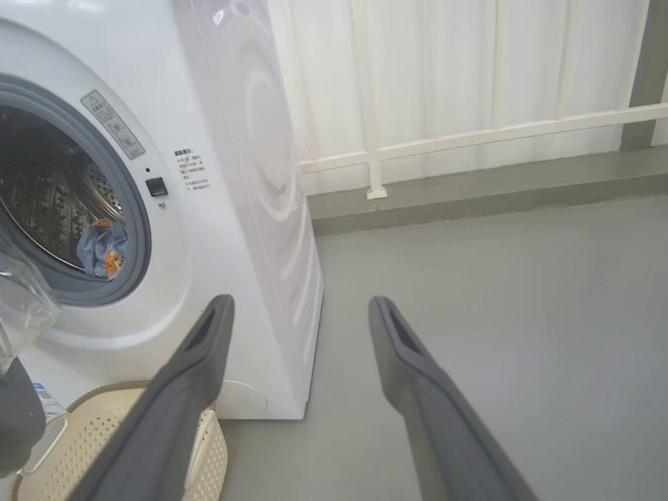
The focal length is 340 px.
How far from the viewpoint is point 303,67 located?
121.4 centimetres

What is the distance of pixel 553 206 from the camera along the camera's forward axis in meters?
1.221

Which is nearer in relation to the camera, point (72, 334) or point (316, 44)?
point (72, 334)

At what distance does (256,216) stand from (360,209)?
84.0cm

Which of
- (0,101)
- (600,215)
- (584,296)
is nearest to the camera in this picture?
(0,101)

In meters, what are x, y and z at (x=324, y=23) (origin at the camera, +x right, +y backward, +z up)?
(-0.036, -1.153, 0.735)

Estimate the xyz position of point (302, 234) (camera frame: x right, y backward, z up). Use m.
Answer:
(-0.073, -0.757, 0.036)

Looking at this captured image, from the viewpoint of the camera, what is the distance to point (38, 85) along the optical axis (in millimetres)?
356

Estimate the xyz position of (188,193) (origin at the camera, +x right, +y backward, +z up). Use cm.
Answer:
(-17.3, -39.1, 6.8)

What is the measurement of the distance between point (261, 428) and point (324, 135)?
1.045 m

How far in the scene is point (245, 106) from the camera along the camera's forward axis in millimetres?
475

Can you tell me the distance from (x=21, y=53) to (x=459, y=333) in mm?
859

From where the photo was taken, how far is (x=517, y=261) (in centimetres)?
99.4

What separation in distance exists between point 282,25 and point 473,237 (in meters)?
0.923

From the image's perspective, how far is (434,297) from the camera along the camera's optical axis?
90.4cm

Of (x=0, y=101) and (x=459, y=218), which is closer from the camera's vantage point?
(x=0, y=101)

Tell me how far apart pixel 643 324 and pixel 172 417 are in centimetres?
93.7

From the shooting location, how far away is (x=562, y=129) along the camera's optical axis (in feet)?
4.120

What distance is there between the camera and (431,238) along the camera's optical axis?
3.880 feet

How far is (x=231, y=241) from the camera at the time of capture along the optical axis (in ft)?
1.373

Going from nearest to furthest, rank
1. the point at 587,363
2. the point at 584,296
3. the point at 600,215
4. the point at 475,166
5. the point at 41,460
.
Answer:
the point at 41,460
the point at 587,363
the point at 584,296
the point at 600,215
the point at 475,166

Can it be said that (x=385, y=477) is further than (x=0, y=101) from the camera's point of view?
Yes

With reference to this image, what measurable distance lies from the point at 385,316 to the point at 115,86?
1.287ft
